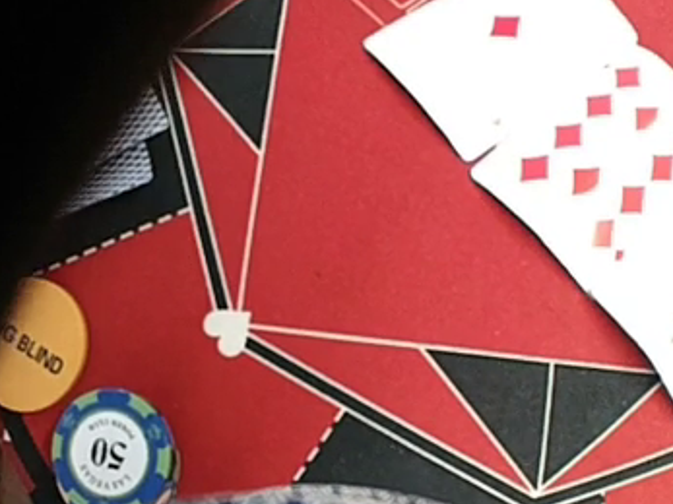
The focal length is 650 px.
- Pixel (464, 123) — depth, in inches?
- Roughly 8.5in.
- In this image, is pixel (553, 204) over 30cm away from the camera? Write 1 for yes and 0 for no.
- 0
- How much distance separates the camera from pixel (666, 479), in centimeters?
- Roughly 18.3cm.
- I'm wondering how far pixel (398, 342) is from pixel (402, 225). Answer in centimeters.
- Roughly 3.8cm.
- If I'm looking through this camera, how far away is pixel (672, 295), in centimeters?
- Roughly 19.2cm.
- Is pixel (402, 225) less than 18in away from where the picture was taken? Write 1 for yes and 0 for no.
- 1
